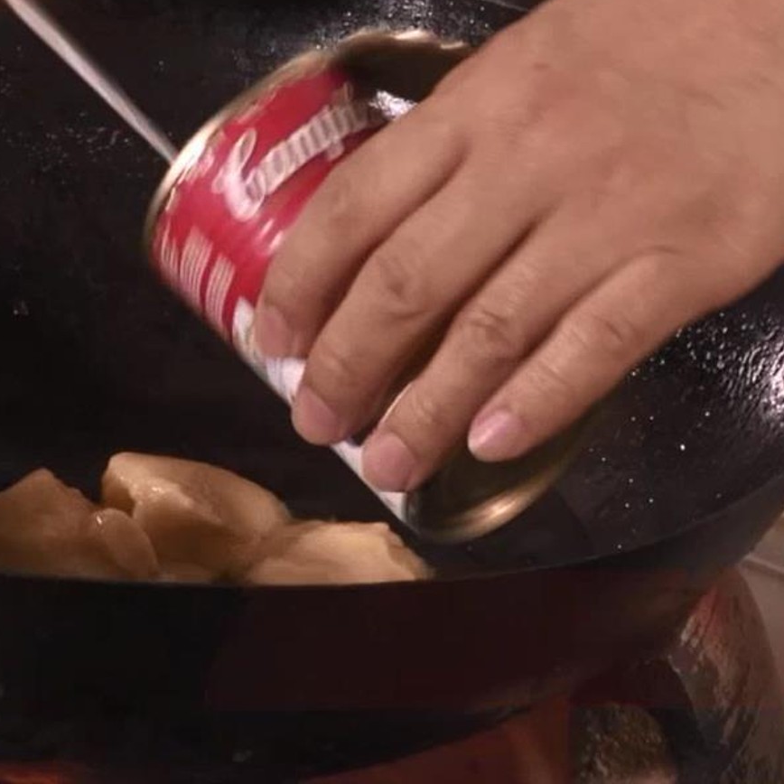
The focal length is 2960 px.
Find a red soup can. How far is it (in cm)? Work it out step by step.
Position in the image: (263, 207)
Opposite edges: (251, 88), (457, 538)
Size in the image = sqrt((457 - 251)**2 + (538 - 88)**2) = 495 px
Actual size ~ 9.4 cm
Distance from the camera = focal length * actual size / size in the image = 2960 * 9.4 / 495 = 56.2 cm
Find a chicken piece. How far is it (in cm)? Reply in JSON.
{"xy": [49, 535], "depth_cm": 63.9}
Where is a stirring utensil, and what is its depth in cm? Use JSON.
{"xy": [79, 60], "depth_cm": 65.3}
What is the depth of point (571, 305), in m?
0.525
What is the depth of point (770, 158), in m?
0.532
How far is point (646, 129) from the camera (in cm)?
52.7
